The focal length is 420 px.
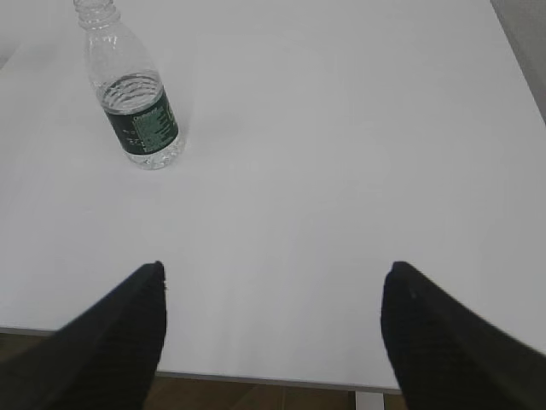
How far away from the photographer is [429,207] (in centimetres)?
40.3

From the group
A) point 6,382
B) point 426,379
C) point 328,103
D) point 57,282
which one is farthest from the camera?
point 328,103

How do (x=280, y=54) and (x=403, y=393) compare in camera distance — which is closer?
(x=403, y=393)

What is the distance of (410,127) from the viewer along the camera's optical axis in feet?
1.539

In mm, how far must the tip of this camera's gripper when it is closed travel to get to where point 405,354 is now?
41

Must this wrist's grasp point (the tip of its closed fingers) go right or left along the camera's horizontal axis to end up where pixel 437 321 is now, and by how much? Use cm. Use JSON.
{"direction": "right", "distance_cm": 3.4}

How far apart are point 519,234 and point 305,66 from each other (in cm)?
31.5

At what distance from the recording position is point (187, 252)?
384mm

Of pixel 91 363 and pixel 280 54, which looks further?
pixel 280 54

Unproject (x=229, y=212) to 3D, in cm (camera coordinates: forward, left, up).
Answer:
(40.9, 4.4, -2.2)

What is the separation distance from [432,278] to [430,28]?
1.240ft

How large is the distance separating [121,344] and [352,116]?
1.404 feet

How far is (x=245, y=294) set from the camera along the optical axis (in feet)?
1.171

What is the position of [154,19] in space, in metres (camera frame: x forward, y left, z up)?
(0.614, 0.175, 0.248)

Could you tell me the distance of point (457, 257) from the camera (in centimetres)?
37.0

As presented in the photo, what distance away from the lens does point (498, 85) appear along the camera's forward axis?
0.504m

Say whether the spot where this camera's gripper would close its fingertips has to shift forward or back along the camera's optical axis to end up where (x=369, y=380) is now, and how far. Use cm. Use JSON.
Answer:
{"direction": "forward", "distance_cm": 19.1}

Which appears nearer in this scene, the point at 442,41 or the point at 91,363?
the point at 91,363

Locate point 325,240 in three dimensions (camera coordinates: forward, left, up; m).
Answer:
(0.386, -0.047, -0.047)

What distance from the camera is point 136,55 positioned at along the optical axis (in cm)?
36.6

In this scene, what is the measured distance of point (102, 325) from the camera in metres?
0.084

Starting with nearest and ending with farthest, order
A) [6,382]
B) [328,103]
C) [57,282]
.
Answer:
[6,382], [57,282], [328,103]

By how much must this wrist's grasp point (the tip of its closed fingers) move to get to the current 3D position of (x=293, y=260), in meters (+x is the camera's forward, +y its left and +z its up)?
(0.254, -0.018, -0.038)

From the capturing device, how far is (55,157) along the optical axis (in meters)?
0.461

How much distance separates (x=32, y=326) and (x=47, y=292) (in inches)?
1.18

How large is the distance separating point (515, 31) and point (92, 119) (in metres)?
0.622

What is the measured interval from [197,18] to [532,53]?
0.499 meters
